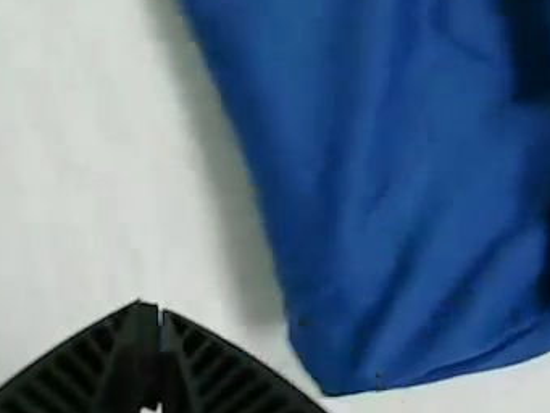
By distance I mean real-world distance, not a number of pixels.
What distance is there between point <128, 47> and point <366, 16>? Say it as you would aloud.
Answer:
three inches
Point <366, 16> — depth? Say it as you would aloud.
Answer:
nine inches
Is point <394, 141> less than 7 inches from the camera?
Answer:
no
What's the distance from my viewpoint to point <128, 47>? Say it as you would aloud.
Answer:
nine inches
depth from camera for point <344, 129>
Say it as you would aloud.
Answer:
nine inches
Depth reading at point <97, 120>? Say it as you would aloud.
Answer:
nine inches
